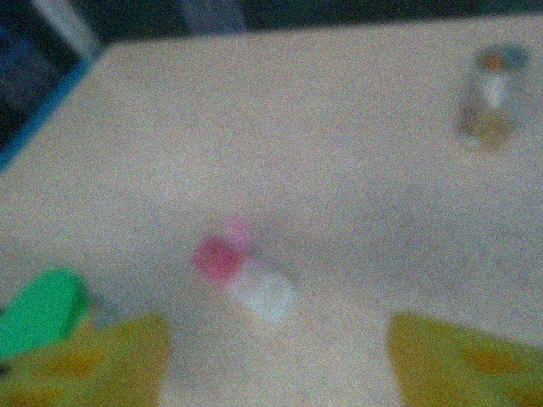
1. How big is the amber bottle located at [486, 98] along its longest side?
around 9.8 cm
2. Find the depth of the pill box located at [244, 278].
around 32.2 cm
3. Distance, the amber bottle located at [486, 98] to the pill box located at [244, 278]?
around 27.1 cm
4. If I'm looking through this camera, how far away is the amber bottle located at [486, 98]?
around 28.6 cm
